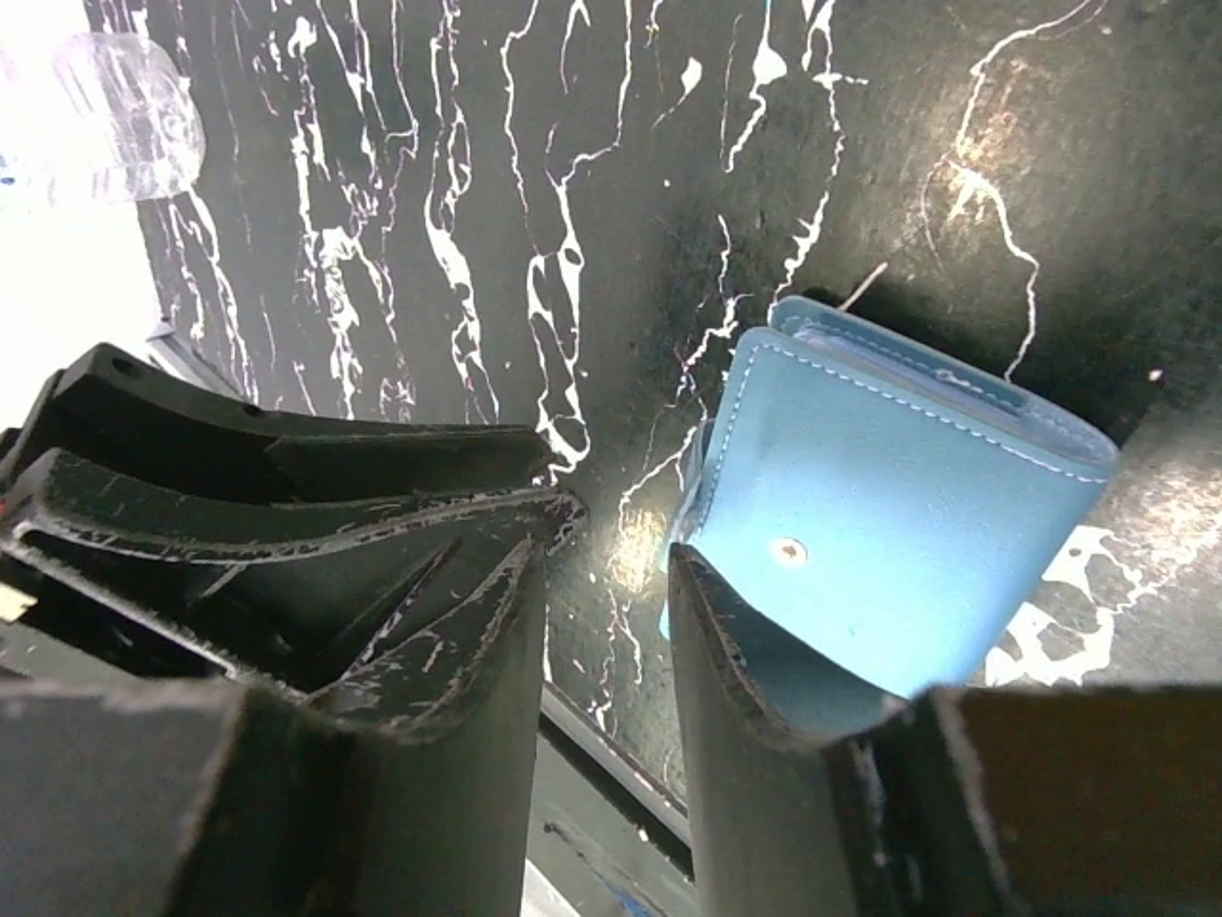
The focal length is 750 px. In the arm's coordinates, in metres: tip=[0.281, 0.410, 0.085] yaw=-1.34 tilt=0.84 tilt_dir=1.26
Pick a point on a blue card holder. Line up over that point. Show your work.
Blue card holder: pixel (884, 495)
Going straight down, the gripper lands at: (738, 485)
Error right in the image ≈ 0.032 m
Error up in the image ≈ 0.006 m
Image right, in the arm's axes = (cos(yaw), sin(yaw)) = (cos(-1.34), sin(-1.34)) = (0.229, -0.973)
Image up, in the arm's axes = (-sin(yaw), cos(yaw)) = (0.973, 0.229)
Move = error right × image right + error up × image up = 0.032 × (0.229, -0.973) + 0.006 × (0.973, 0.229) = (0.013, -0.030) m
Target = tip + move = (0.281, 0.410) + (0.013, -0.030) = (0.294, 0.380) m
Length of the move = √(0.013² + (-0.030)²) = 0.033 m
Lined up before moving (within 0.02 m)? 0.033 ≥ 0.02, so no
